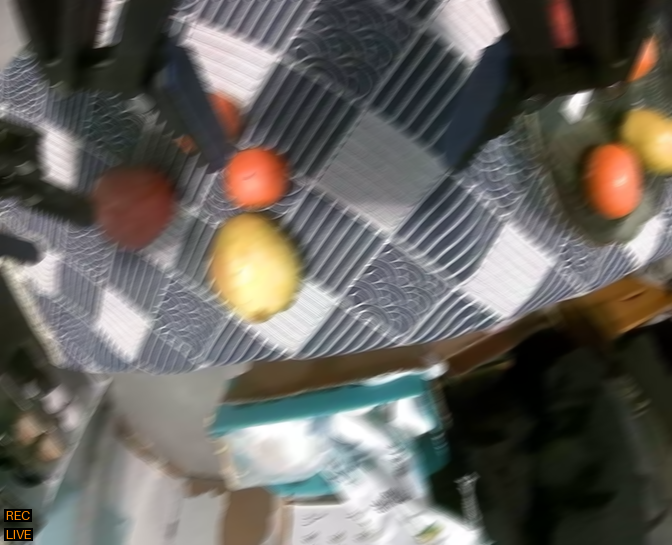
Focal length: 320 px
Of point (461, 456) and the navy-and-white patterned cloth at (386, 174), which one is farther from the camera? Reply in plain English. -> Seen from the camera, of the navy-and-white patterned cloth at (386, 174) and point (461, 456) the further one is point (461, 456).
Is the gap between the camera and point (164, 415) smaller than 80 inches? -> yes
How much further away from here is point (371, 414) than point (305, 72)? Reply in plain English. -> The difference in camera distance, point (371, 414) minus point (305, 72), is 10.3 inches.
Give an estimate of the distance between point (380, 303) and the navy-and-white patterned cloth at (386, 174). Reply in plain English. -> The actual distance between point (380, 303) and the navy-and-white patterned cloth at (386, 174) is close to 4.5 inches.
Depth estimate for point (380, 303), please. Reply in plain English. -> Along the camera's viewing axis, point (380, 303) is 10.9 inches out.
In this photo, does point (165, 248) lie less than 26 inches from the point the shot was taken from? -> yes
